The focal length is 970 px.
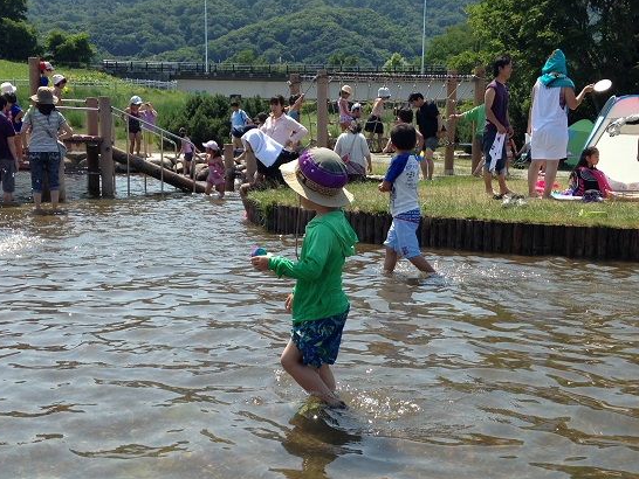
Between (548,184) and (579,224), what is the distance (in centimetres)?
273

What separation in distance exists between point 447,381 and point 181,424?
1903 mm

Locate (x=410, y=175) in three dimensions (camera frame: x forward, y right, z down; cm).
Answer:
(998, 93, -65)

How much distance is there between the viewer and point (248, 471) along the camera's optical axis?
4993 mm

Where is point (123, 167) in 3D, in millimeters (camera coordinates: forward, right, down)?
(28565, -5750, -2107)

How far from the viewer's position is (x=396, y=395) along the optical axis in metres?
6.25

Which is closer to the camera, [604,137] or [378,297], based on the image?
[378,297]

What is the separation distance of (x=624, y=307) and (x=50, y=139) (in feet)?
35.5

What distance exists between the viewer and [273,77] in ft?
243

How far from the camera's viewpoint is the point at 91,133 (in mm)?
20537

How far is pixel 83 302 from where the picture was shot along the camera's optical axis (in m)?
8.98

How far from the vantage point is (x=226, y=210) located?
17.7 metres

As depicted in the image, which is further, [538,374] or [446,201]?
[446,201]

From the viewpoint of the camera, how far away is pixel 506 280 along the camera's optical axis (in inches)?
399

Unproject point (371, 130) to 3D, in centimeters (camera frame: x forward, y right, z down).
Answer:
(2588, 138, -289)

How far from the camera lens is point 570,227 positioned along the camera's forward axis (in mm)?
11780

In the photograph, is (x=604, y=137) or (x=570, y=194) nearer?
(x=570, y=194)

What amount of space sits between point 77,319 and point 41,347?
37.7 inches

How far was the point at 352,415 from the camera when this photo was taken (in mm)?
5888

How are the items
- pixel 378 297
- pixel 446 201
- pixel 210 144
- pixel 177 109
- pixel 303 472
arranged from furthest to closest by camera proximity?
1. pixel 177 109
2. pixel 210 144
3. pixel 446 201
4. pixel 378 297
5. pixel 303 472

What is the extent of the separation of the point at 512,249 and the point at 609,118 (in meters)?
7.71

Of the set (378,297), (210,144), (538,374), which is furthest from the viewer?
(210,144)

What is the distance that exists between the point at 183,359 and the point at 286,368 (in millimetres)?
1398
